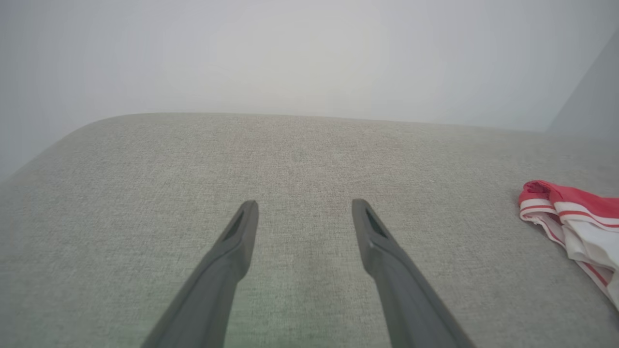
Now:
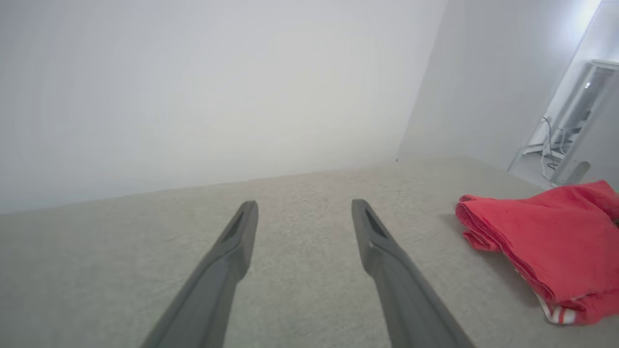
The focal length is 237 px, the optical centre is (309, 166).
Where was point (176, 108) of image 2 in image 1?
[325, 40]
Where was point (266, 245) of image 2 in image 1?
[427, 160]
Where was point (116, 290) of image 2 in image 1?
[306, 165]
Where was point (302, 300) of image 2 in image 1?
[474, 207]
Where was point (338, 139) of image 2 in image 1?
[470, 96]
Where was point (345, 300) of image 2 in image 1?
[516, 218]
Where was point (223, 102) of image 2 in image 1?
[367, 38]
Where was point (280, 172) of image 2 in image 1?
[400, 120]
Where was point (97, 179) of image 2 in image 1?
[250, 98]
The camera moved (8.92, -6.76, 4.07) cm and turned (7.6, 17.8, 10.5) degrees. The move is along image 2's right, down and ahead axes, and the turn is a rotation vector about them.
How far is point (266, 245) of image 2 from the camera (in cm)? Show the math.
In image 1: (427, 160)
Lens distortion: small
With the camera's turn undone = (427, 160) rotated by (-7.6, -17.8, -10.5) degrees = (345, 178)
Disparity in x = 345 - 266 = 79 px
Pixels from centre = 345 - 309 = 36 px
Depth = (focal length * move right - pixels from centre * move ahead) / disparity = (237 * 8.92 - 36 * 4.07) / 79 = (2114.04 - 146.52) / 79 = 1967.52 / 79 = 24.9 cm
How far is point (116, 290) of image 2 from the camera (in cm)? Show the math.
In image 1: (306, 165)
Lens distortion: too large to triangulate
Depth by eye ~ 19.3 cm
